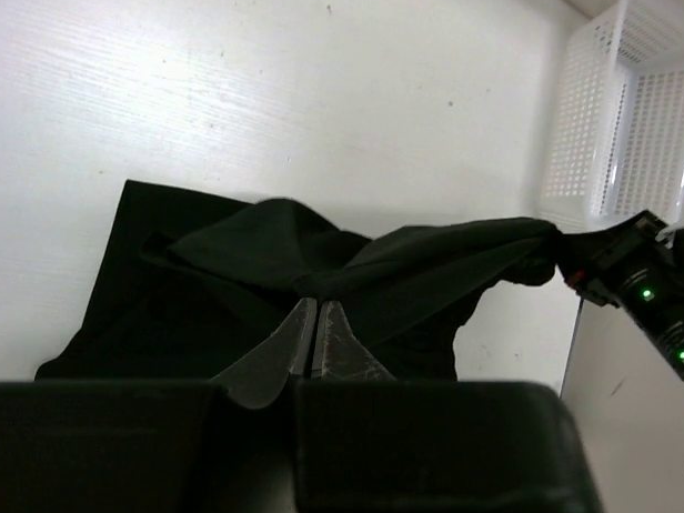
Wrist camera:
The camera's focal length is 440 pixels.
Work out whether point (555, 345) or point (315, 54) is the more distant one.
point (555, 345)
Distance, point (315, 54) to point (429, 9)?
0.176 metres
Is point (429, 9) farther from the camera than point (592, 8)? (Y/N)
N
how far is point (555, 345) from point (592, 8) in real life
0.549 metres
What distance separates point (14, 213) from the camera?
0.379 metres
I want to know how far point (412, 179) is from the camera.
0.581 metres
